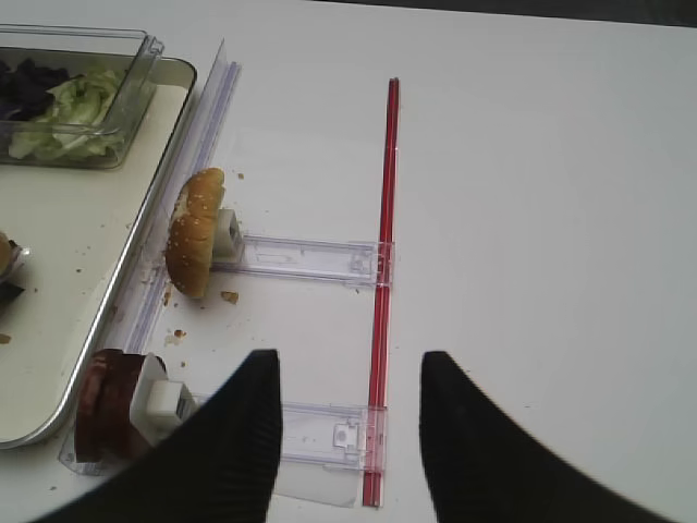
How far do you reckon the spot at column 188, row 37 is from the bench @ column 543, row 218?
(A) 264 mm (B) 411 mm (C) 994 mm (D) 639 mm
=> B
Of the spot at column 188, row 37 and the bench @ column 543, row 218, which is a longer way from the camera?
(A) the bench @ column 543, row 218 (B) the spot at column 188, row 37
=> B
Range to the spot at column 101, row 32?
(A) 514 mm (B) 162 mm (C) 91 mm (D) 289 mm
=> A
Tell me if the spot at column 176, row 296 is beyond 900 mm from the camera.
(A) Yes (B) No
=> B
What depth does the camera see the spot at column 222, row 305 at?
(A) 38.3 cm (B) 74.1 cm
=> A
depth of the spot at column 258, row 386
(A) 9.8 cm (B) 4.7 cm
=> A
